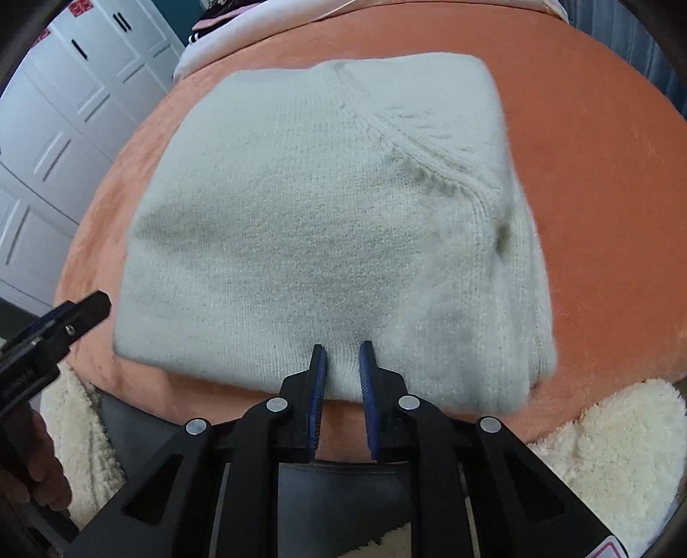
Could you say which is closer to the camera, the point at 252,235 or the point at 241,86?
the point at 252,235

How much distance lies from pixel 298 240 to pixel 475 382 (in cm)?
9.3

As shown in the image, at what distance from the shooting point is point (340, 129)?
0.116 metres

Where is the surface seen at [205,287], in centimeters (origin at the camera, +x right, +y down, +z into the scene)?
(-7.0, -0.1, 12.1)

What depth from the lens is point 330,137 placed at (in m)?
0.115

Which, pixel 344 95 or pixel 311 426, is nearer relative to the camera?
pixel 311 426

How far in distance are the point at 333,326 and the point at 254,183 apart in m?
0.077

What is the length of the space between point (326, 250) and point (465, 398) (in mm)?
84

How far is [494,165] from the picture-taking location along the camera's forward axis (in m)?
0.095

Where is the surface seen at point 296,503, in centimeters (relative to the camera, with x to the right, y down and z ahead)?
(-2.7, 12.1, 11.2)

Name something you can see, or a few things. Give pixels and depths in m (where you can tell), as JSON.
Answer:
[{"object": "cream knitted sweater", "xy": [326, 223], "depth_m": 0.109}, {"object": "fluffy cream rug", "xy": [614, 450]}]

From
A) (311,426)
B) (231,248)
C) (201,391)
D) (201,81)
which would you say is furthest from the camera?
(201,81)

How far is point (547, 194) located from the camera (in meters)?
0.133

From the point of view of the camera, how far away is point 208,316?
11.9cm

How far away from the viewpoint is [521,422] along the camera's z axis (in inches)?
3.85

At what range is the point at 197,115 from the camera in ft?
0.480

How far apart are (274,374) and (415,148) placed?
11.9 cm

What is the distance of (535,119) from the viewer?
0.158 metres
